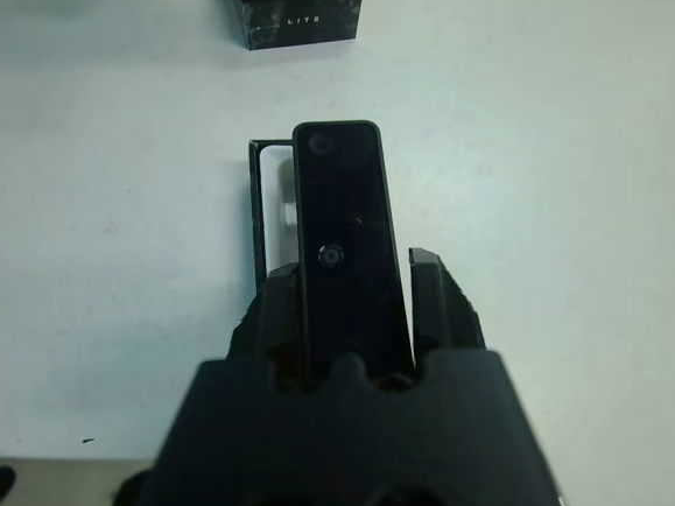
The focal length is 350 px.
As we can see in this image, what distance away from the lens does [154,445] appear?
116 millimetres

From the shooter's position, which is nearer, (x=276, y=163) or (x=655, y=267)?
(x=276, y=163)

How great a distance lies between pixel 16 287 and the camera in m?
0.128

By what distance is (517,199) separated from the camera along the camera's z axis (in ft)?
0.532

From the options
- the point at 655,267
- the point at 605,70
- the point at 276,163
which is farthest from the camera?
the point at 605,70

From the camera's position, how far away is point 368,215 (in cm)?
10.6

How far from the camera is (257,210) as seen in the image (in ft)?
0.417

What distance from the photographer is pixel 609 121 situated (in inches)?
7.26

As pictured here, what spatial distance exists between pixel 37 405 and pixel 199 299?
62 mm

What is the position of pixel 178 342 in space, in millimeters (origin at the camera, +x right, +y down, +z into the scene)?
(-58, 33, 128)

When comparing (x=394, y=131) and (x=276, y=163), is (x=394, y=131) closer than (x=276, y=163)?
No

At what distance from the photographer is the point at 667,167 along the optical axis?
7.09 inches

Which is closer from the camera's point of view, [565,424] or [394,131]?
[565,424]

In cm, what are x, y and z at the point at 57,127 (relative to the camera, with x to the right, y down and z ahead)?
(-11.3, -5.0, 14.8)

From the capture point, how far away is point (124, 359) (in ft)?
0.408

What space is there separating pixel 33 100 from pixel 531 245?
22.3 cm

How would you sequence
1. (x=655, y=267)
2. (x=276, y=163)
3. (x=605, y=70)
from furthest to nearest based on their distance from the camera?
(x=605, y=70) → (x=655, y=267) → (x=276, y=163)

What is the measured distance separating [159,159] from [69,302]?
0.064 m

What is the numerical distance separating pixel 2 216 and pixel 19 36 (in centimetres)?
8.6

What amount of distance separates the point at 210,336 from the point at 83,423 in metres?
0.049

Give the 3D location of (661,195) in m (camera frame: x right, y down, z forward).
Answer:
(0.171, -0.031, 0.174)

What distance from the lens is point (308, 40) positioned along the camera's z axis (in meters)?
0.172

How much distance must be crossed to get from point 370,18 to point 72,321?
0.628 feet
